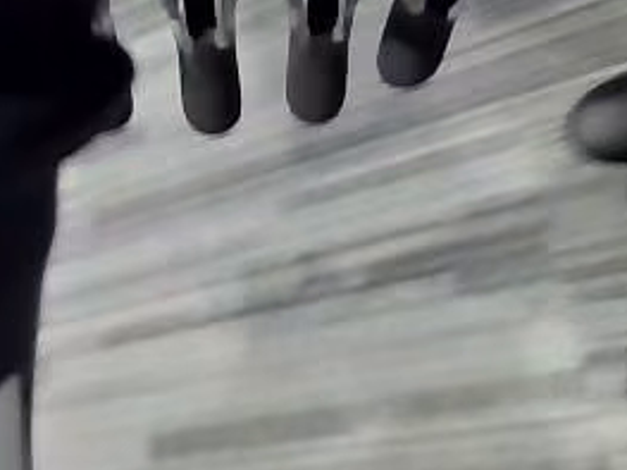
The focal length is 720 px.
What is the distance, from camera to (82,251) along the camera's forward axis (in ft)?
2.699

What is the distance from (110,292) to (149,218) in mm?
103

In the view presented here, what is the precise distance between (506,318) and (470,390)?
0.076 metres

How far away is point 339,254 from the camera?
0.722m

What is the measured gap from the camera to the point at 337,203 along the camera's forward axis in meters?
0.717

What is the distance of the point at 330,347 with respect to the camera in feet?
2.410

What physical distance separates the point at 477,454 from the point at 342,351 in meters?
0.155

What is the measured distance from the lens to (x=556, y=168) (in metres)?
0.653

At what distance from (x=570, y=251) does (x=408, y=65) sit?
0.516 metres

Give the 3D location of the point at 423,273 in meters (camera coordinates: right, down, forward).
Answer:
(0.100, 0.036, 0.698)

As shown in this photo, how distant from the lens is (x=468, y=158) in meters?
0.675

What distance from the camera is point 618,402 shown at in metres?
0.659

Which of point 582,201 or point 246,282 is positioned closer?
point 582,201

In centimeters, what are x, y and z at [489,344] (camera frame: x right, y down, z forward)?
(15.8, 10.0, 68.6)

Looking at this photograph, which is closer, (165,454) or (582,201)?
(582,201)

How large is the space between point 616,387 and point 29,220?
0.664m

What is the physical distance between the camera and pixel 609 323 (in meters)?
0.654

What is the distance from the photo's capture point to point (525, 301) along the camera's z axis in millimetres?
673

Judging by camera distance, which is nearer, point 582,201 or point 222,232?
point 582,201

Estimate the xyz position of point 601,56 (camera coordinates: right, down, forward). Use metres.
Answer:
(0.235, -0.148, 0.634)

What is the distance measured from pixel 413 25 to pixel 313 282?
578 millimetres
